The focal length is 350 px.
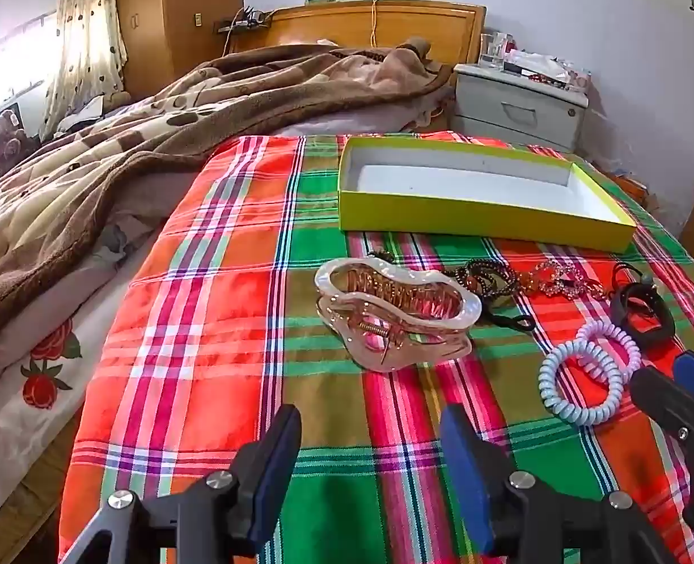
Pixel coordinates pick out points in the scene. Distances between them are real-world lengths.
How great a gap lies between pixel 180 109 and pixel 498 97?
0.959 meters

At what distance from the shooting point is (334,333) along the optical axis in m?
0.197

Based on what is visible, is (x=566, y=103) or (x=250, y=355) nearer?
(x=250, y=355)

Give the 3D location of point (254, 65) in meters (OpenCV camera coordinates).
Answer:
(-0.401, -0.927, 1.239)

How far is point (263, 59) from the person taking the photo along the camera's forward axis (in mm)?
1236

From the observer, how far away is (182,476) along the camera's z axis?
0.420 ft

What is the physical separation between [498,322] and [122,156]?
700 millimetres

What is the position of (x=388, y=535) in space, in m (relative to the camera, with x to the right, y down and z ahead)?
(0.015, 0.100, 0.111)

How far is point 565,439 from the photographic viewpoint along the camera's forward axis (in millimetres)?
137

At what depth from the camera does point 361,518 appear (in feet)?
0.384

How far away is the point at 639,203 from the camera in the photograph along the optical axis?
92.3 centimetres

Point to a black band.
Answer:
(640,312)

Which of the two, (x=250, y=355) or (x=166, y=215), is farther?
(x=166, y=215)

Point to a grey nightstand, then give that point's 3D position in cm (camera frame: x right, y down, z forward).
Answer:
[521, 102], at (48.5, -53.3, 81.5)

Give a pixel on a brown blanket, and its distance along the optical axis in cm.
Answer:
[91, 170], 57.9 cm

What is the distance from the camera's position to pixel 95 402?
15.4 centimetres

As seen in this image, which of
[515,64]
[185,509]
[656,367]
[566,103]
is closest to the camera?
[185,509]

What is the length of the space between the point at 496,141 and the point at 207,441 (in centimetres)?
50.6

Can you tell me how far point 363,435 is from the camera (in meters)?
0.148

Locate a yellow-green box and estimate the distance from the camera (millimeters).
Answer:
[482, 215], 253 millimeters

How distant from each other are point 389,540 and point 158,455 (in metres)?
0.113
